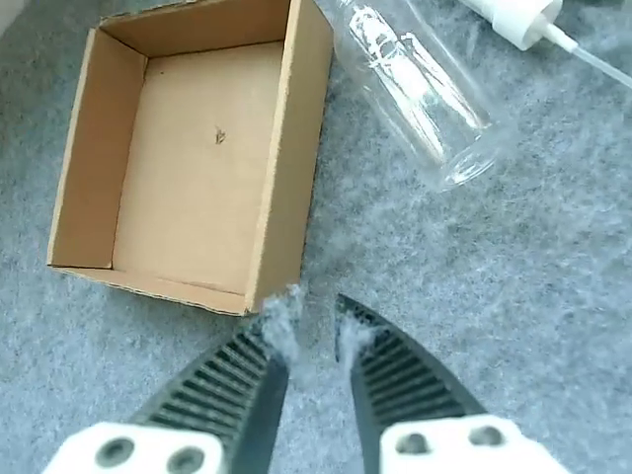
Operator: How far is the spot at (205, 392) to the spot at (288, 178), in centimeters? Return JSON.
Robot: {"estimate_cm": 13.0}
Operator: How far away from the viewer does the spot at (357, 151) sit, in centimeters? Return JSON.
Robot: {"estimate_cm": 21.6}
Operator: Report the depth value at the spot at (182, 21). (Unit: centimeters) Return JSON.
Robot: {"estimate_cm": 25.4}
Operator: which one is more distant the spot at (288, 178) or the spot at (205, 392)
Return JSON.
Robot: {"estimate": "spot at (288, 178)"}
